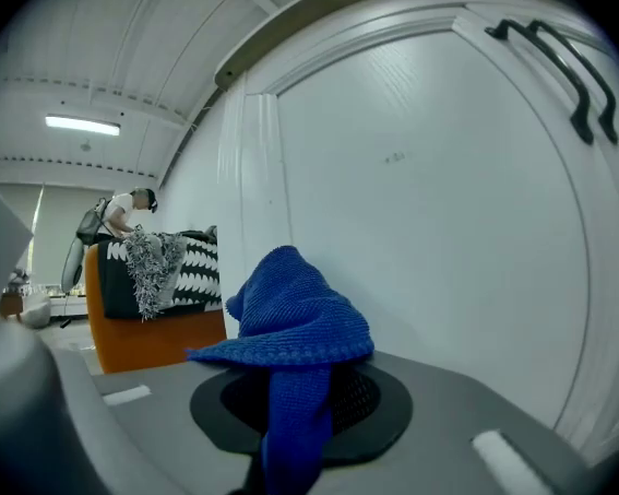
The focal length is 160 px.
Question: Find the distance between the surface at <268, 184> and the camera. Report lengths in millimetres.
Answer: about 134 millimetres

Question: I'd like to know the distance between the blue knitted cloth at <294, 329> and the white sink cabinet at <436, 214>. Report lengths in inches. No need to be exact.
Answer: about 4 inches

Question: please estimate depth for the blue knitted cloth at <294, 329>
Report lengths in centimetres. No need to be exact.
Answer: about 7 centimetres

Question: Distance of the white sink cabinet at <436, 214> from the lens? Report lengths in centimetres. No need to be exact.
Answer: about 7 centimetres

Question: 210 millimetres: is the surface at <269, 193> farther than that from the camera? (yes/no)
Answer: no

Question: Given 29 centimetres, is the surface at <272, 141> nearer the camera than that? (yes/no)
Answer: yes

